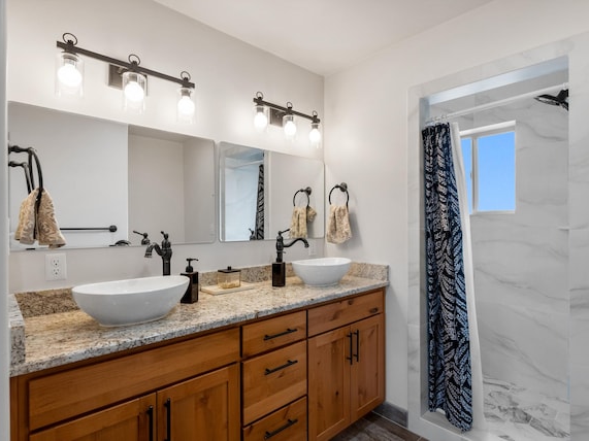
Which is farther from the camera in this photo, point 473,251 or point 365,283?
point 473,251

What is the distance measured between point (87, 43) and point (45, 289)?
117cm

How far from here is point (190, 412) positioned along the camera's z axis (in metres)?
1.33

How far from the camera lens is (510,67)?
5.55ft

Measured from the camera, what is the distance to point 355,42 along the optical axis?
2.22 metres

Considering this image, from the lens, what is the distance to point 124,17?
68.8 inches

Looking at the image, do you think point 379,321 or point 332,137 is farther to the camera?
point 332,137

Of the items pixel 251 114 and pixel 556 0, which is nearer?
pixel 556 0

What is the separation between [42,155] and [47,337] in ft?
2.69

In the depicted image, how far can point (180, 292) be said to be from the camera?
1375 mm

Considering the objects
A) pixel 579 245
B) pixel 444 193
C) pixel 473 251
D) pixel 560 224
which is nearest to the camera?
pixel 579 245

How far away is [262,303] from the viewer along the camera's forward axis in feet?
5.50

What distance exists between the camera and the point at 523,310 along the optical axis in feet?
8.21

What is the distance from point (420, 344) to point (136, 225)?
71.9 inches

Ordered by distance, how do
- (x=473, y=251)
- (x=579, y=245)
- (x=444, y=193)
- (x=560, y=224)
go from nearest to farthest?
(x=579, y=245), (x=444, y=193), (x=560, y=224), (x=473, y=251)

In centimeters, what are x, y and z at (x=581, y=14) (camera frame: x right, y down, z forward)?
(134, -96, 148)

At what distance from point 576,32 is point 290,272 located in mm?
2097

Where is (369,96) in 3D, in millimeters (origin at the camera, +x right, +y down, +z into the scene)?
(555, -911, 2392)

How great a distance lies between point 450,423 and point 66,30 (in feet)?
9.71

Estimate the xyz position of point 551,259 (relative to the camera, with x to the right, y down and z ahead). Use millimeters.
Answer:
(1917, 288, 2375)

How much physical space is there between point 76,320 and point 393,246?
71.1 inches

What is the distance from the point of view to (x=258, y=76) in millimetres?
2324

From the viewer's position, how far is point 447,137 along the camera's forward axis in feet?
6.60
